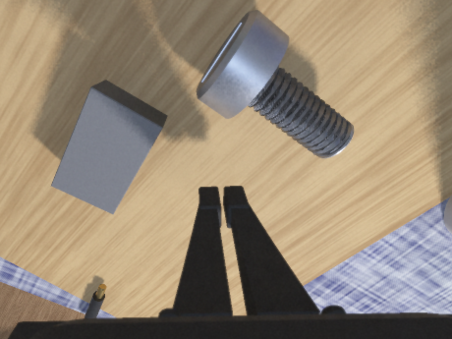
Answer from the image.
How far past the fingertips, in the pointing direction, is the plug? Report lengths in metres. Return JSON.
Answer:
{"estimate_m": 0.019}
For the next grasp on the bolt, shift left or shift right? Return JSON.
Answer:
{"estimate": "right"}
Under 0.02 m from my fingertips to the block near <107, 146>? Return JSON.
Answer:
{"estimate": false}
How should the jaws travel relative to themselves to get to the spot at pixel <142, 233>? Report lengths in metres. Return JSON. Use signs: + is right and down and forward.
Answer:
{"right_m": -0.046, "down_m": 0.044, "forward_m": 0.026}
